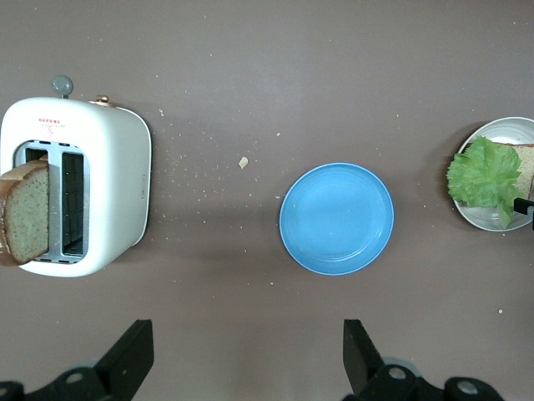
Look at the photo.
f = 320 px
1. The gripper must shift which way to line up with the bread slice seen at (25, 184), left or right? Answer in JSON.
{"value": "left"}
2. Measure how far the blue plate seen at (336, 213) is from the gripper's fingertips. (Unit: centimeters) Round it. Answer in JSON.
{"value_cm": 43}
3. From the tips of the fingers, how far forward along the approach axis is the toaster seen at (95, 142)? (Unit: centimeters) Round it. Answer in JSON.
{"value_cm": 23}
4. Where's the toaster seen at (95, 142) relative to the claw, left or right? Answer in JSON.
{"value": "left"}
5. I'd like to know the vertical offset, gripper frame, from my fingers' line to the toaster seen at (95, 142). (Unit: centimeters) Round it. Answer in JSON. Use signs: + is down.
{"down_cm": -12}
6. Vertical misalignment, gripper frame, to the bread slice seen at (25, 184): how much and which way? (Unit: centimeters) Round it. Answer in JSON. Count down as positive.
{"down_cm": -7}
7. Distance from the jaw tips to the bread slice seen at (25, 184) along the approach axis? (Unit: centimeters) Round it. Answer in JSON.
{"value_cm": 19}
